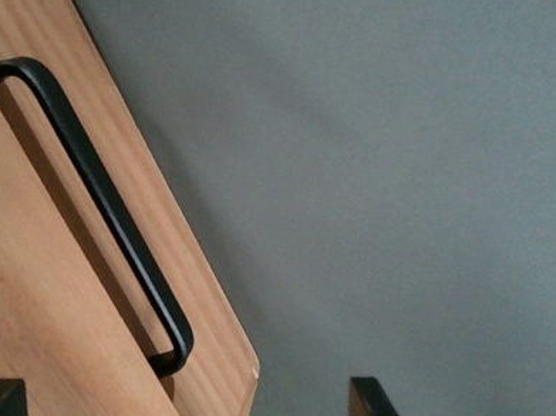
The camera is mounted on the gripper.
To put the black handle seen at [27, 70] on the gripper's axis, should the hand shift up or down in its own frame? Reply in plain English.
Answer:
To aim directly at the black handle seen at [27, 70], the end effector must shift, in its own frame, up.
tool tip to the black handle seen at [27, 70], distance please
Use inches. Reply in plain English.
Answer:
Straight-line range from the fingertips to the black handle seen at [27, 70]: 6.1 inches.
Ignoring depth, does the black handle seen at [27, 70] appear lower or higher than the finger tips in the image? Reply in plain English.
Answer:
The black handle seen at [27, 70] is higher in the image.
